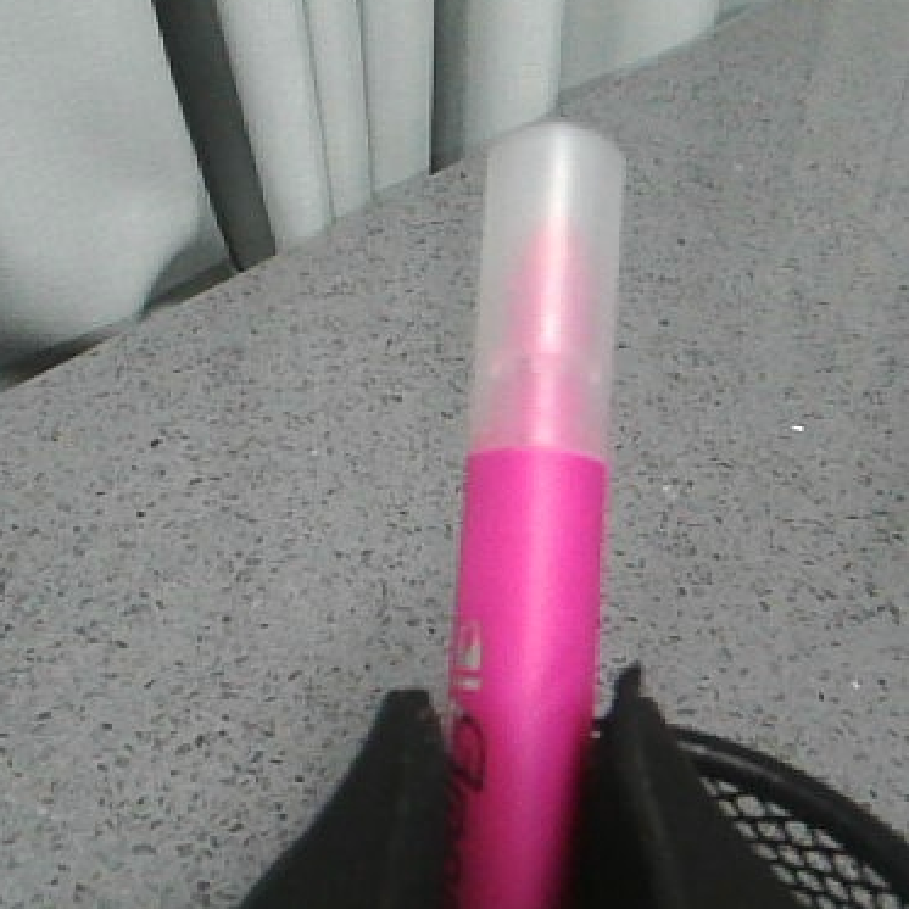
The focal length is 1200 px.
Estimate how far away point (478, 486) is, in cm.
12.0
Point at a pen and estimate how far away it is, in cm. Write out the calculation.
Pixel: (527, 612)
Opposite edges: (457, 596), (601, 603)
Apparent size = √((601 - 457)² + (603 - 596)²) = 144 px
Physical size ≈ 1.4 cm
Depth = focal length × physical size / apparent size = 1200 × 1.4 / 144 = 11.7 cm
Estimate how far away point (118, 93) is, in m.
0.353
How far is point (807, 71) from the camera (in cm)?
52.6
